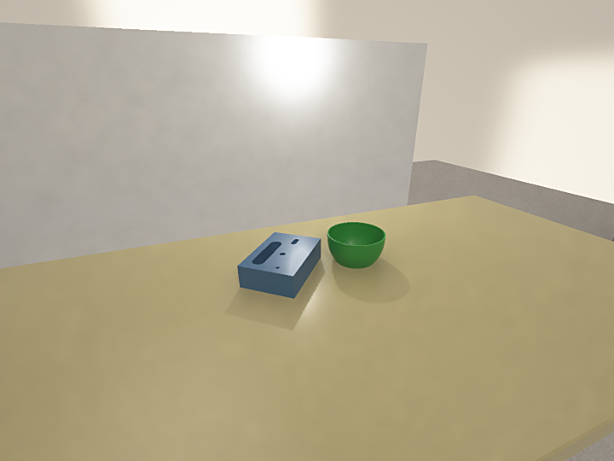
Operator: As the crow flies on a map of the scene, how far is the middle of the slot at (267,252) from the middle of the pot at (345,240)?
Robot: 16.1 cm
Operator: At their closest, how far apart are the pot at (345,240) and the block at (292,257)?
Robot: 1.2 cm
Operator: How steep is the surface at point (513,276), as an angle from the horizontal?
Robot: 0°
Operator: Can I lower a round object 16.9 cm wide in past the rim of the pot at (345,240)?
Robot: nope
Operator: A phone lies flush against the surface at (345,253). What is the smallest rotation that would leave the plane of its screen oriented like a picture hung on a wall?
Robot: 7°
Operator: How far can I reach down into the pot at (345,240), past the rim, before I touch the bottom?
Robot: 4.5 cm
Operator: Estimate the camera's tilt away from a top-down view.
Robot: 66°
